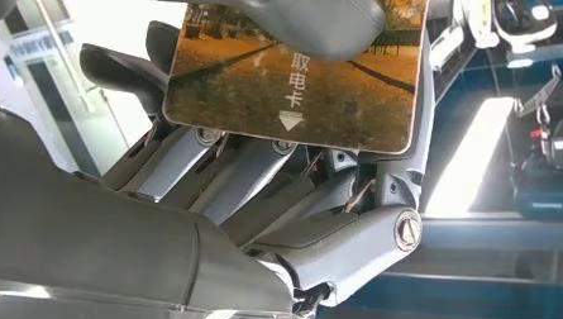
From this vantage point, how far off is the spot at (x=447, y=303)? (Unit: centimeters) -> 230.9 cm
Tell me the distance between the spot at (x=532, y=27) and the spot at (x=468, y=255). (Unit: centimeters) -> 114.7 cm
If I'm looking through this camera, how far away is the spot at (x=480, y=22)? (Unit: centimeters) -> 190.3 cm
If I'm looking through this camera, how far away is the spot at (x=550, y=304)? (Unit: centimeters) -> 201.0 cm
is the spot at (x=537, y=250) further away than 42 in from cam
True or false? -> true
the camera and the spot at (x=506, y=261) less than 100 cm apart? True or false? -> false
